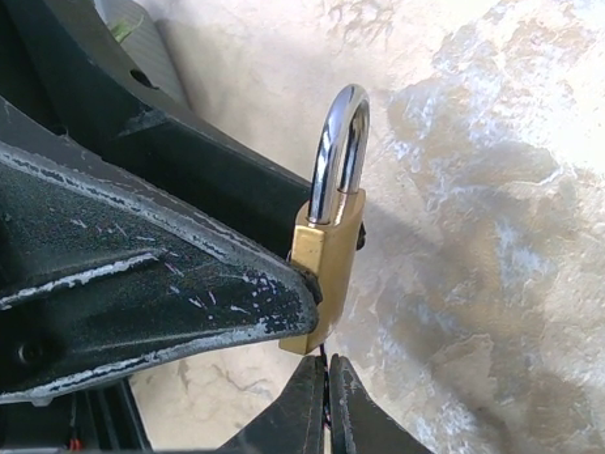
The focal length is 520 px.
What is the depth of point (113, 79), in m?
0.14
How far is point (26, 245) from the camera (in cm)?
11.7
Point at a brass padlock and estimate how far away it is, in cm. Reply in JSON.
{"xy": [327, 228], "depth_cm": 10.7}
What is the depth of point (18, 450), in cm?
42.8
